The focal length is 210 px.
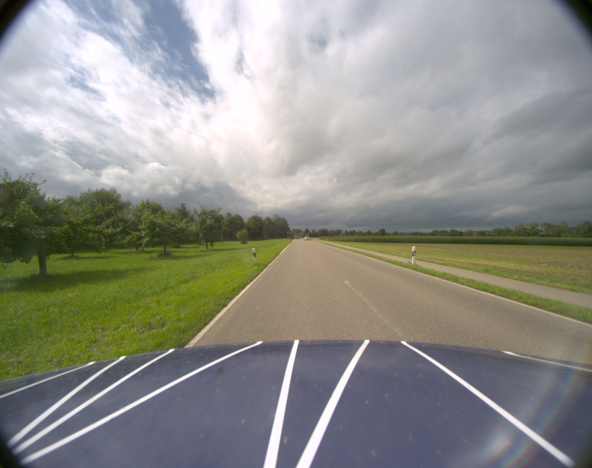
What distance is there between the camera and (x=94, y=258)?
21.9 meters

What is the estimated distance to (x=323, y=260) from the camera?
1307 centimetres

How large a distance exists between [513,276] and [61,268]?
2978 cm

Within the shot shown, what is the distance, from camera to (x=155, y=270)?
12600 millimetres

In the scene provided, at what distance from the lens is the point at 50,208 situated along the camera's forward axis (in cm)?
1018

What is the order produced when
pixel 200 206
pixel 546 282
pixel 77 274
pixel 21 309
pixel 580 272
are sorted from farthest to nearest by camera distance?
1. pixel 200 206
2. pixel 580 272
3. pixel 77 274
4. pixel 546 282
5. pixel 21 309

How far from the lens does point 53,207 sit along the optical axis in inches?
402

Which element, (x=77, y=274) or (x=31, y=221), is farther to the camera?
(x=77, y=274)

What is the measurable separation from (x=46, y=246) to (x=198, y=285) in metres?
7.47

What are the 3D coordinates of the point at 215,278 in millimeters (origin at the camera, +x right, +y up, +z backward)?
(-3493, -1804, -8941)

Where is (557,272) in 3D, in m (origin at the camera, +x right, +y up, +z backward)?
(18.18, -2.50, -14.52)

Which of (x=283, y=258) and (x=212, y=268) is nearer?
(x=212, y=268)

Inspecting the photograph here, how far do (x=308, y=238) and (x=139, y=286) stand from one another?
60263 mm

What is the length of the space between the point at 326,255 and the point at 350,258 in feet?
8.10

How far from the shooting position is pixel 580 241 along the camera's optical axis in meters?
76.4

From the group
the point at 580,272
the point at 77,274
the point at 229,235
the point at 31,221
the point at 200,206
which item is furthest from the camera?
the point at 229,235

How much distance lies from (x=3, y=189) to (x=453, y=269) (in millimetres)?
23972

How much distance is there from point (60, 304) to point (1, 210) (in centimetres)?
860

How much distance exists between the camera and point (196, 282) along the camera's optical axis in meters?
8.43

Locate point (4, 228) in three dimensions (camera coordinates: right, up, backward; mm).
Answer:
(-11542, 314, -8196)

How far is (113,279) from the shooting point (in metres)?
10.3

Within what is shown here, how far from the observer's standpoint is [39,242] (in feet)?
29.2

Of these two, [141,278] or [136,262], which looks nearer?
[141,278]
